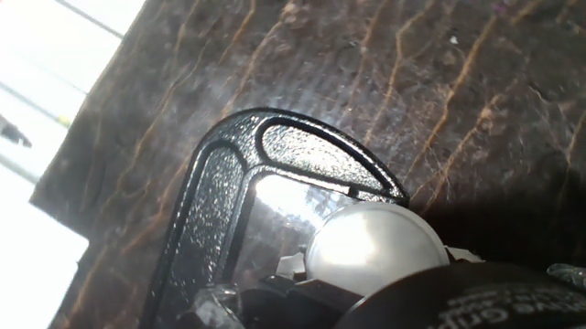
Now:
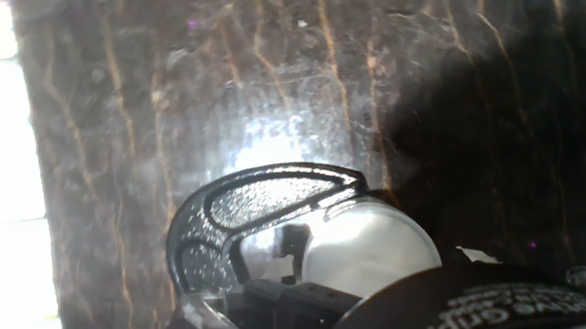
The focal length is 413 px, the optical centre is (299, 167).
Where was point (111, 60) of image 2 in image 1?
out of view
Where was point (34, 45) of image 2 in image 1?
out of view
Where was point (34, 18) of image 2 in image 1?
out of view
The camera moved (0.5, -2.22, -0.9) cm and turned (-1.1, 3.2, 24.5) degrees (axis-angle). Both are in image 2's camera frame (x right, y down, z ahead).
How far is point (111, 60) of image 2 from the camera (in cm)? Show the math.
Same point in image 1: out of view, so can't triangulate
Depth by eye ≈ 28.7 cm
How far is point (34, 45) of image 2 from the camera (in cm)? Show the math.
Same point in image 1: out of view, so can't triangulate
Depth by eye ≈ 29.0 cm
